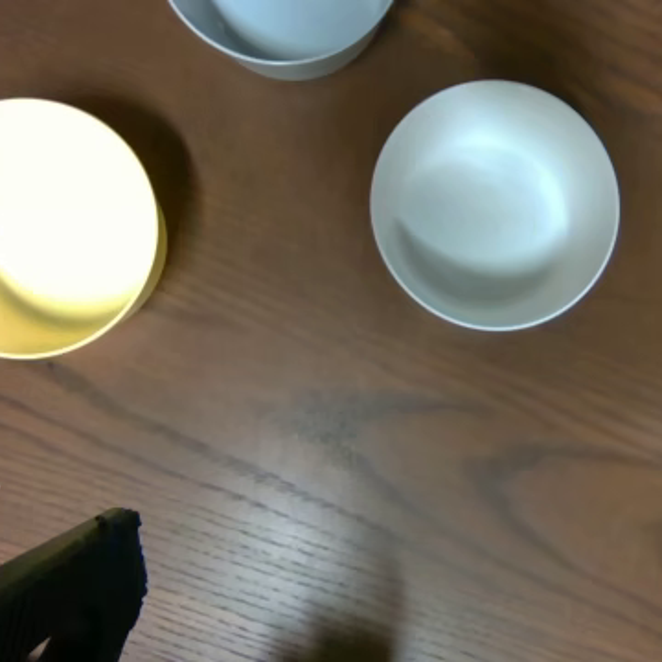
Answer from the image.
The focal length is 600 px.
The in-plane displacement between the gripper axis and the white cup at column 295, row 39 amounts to 0.068m left and 0.074m up.
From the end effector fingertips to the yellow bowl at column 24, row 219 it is 0.313m.
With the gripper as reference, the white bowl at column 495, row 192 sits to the right.
